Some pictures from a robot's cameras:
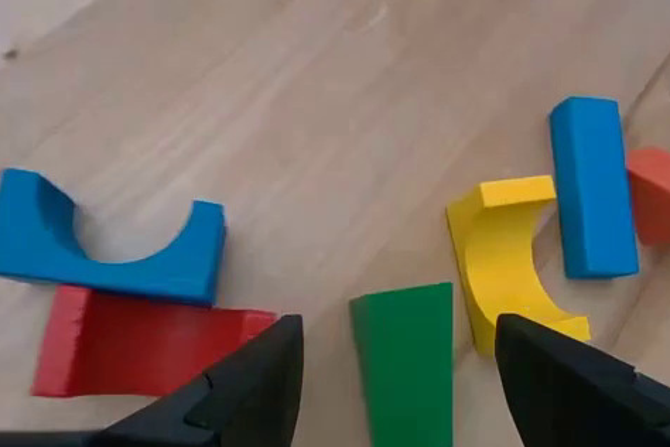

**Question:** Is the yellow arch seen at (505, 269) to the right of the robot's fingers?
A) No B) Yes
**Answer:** B

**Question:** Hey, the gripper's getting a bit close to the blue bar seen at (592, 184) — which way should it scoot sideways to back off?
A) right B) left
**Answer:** B

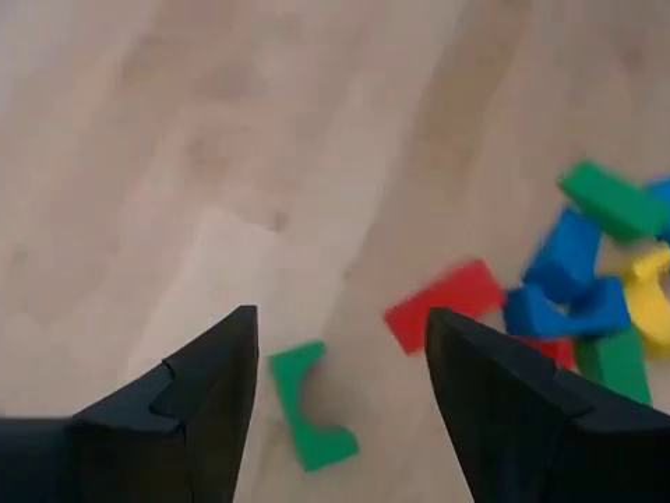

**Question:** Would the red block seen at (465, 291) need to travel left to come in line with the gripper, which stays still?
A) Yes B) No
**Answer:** A

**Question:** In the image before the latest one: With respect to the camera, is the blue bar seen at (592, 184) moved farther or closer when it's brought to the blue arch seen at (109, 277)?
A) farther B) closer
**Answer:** B

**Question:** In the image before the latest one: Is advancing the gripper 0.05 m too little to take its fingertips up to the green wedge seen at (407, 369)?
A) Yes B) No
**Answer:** B

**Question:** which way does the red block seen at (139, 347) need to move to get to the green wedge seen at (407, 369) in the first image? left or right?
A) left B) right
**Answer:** B

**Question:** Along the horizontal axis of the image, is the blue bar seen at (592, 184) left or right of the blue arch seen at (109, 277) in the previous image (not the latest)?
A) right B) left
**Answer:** A

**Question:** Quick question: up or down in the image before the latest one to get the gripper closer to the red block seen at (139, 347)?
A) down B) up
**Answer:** A

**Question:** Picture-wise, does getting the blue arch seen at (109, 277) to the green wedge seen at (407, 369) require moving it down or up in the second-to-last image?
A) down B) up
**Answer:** A

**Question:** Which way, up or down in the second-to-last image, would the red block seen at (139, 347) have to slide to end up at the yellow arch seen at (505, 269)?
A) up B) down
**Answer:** A

